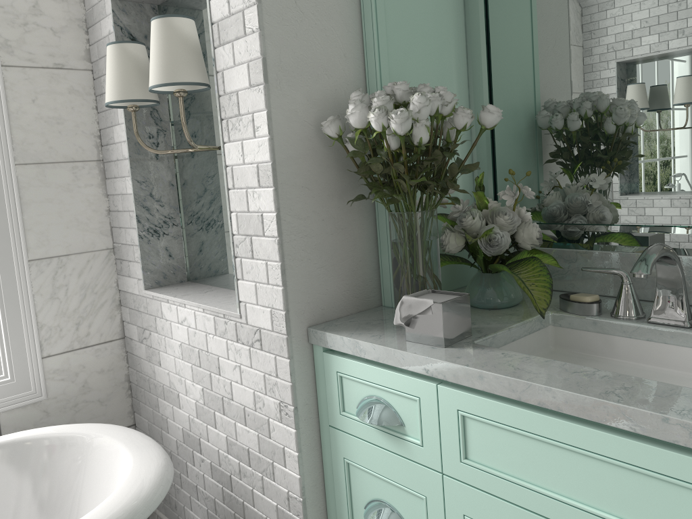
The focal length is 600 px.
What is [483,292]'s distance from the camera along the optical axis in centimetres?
170

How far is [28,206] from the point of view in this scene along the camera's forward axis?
2.29 meters

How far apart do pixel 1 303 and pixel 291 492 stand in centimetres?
134

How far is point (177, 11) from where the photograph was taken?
221 centimetres

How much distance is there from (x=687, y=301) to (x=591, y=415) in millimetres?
540

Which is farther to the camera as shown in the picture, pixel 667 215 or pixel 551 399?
pixel 667 215

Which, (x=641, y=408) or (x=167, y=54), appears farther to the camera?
(x=167, y=54)

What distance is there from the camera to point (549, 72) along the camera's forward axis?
5.91ft

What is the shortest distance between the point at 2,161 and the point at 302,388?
1459 millimetres

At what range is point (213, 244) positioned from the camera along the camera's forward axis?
223 cm

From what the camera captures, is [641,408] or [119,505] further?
[119,505]

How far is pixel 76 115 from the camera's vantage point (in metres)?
2.39

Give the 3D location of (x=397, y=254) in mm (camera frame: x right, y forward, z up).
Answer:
(134, 1577, -53)

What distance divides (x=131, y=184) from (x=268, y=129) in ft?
3.09

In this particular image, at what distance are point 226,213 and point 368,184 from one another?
76cm

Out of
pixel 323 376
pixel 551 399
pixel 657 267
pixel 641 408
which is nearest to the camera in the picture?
pixel 641 408

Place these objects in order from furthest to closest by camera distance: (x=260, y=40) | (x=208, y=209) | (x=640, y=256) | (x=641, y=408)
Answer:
1. (x=208, y=209)
2. (x=260, y=40)
3. (x=640, y=256)
4. (x=641, y=408)

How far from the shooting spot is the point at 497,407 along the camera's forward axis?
1214 millimetres

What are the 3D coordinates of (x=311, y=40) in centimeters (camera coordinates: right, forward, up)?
(-10, 164, 53)

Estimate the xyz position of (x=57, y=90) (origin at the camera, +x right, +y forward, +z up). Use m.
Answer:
(-1.13, 2.34, 0.56)

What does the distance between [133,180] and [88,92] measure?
46 centimetres

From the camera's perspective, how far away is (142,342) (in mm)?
2399

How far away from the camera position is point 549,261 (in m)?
1.73
